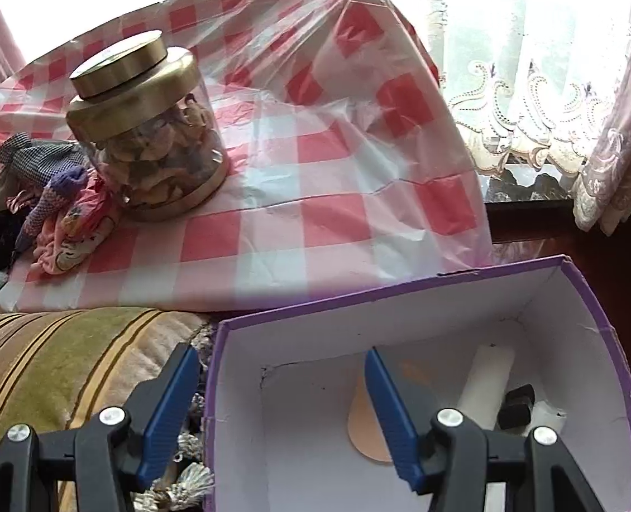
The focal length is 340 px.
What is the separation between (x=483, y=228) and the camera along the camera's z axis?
11.81 inches

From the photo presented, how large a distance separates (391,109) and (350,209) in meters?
0.12

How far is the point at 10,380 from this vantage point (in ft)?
0.48

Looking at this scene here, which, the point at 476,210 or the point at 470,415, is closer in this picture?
the point at 470,415

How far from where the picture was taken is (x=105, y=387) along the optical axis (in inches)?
6.54

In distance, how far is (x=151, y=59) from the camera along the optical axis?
0.765ft

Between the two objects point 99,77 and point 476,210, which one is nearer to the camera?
point 99,77

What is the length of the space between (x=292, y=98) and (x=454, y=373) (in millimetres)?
390

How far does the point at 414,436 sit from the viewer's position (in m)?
0.07

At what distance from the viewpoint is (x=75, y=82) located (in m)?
0.22

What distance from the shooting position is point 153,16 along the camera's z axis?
532 mm

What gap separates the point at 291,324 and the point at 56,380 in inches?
6.88

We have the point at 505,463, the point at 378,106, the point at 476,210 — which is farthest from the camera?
the point at 378,106

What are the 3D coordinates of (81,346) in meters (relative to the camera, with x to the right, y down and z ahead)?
(-0.156, 0.062, 0.186)

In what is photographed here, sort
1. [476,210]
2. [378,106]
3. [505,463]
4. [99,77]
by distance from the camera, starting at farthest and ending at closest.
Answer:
[378,106], [476,210], [99,77], [505,463]

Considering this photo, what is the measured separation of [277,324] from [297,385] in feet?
0.33

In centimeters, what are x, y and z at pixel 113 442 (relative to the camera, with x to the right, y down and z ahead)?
(-4.7, 4.4, 6.2)

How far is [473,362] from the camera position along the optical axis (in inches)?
11.92

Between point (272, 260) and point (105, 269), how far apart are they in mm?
176

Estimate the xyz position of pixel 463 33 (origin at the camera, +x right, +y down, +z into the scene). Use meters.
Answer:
(0.374, -0.537, 0.650)

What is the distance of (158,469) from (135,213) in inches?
12.35

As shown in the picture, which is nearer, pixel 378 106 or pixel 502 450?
pixel 502 450

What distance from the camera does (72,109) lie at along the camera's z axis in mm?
235
